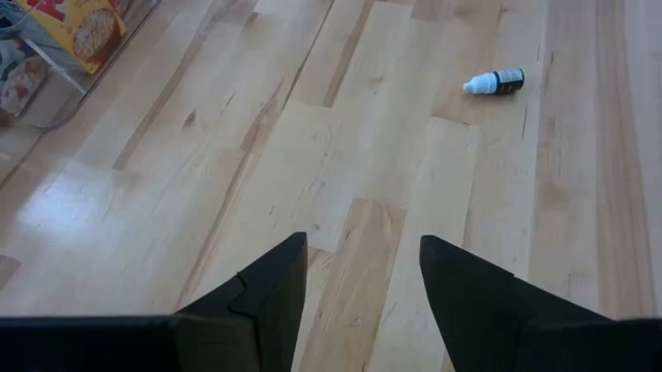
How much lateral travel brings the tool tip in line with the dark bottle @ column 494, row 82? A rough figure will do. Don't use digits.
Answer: Thirteen centimetres right
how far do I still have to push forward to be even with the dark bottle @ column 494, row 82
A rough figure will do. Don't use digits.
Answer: Twenty centimetres
